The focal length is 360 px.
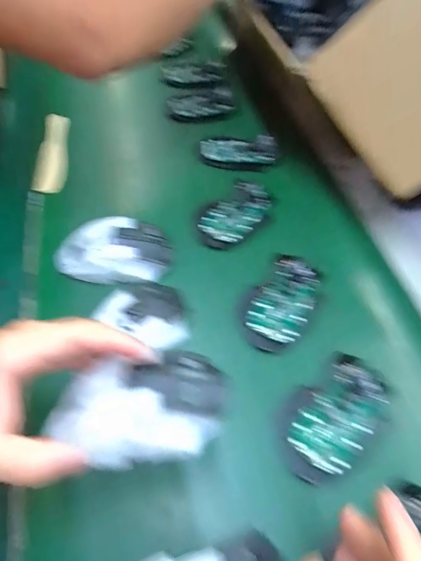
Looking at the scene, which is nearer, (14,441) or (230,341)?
(14,441)

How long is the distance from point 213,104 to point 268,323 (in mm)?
391

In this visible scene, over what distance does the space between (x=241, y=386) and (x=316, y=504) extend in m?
0.10

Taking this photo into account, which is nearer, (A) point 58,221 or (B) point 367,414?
(B) point 367,414

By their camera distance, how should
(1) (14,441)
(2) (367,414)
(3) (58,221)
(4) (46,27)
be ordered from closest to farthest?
(1) (14,441), (2) (367,414), (4) (46,27), (3) (58,221)

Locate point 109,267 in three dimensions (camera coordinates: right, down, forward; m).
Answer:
(-0.102, -0.013, 0.366)

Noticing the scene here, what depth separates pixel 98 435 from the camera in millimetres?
202

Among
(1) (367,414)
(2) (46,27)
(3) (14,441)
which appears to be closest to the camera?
(3) (14,441)

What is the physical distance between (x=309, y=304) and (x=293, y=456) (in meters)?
0.14

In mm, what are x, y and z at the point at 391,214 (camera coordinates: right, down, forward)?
(231, -85, 466)

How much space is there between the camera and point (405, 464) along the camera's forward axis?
11.50 inches

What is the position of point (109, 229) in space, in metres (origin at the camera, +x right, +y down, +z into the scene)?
(-0.105, -0.052, 0.375)

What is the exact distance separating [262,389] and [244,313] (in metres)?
0.08

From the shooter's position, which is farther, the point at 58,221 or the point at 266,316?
the point at 58,221

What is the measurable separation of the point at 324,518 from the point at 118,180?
0.46 m

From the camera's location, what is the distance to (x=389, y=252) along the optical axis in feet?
1.40

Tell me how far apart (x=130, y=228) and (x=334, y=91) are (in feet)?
0.89

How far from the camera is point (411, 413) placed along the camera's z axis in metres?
0.33

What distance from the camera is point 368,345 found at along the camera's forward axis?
352 mm

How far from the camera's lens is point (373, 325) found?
370 millimetres

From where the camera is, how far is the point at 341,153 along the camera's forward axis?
1.740 feet

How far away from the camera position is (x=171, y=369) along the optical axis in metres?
0.23

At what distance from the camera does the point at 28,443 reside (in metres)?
0.20
